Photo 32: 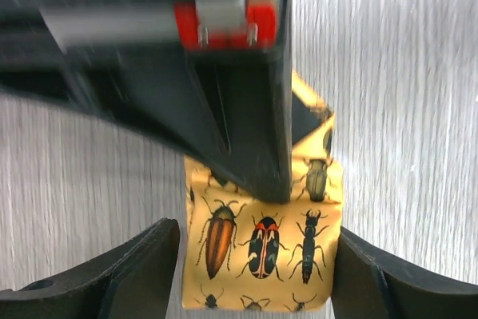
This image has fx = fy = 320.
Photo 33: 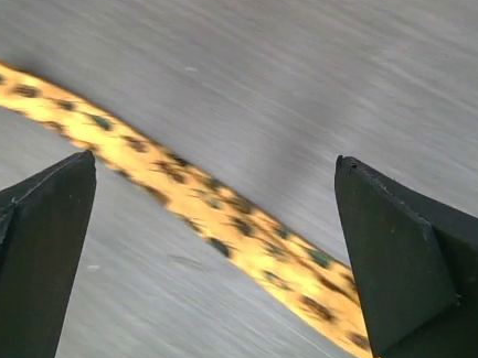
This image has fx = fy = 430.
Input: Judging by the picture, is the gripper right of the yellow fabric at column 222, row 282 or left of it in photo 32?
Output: right
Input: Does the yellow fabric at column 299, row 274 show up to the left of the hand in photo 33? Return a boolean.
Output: false
